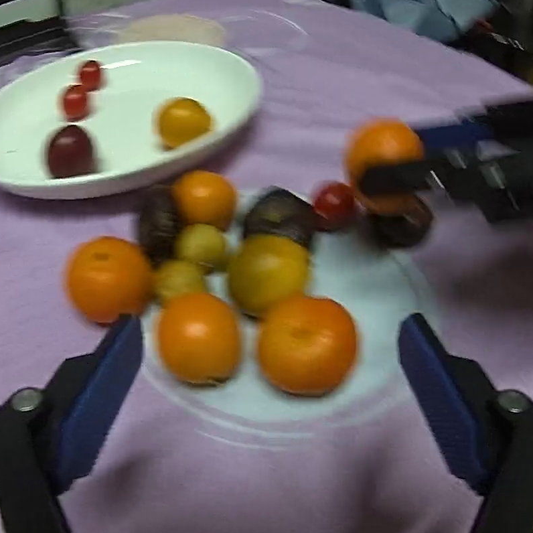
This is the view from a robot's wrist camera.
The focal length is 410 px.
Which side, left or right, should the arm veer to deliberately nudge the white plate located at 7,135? Left
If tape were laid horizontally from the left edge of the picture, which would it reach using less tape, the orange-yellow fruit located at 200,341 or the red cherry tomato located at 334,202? The orange-yellow fruit
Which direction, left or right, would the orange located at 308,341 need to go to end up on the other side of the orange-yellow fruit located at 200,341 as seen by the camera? Left
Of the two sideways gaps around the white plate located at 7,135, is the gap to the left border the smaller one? Yes
